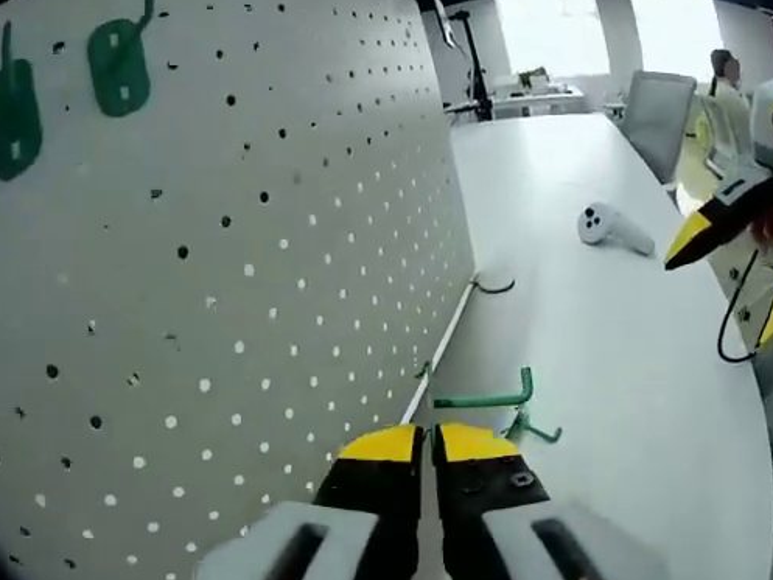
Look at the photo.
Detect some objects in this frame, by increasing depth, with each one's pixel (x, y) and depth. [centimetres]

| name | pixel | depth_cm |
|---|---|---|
| green pegboard hook | [521, 423] | 25.2 |
| white VR controller | [599, 223] | 43.9 |
| gray mesh chair | [655, 118] | 80.8 |

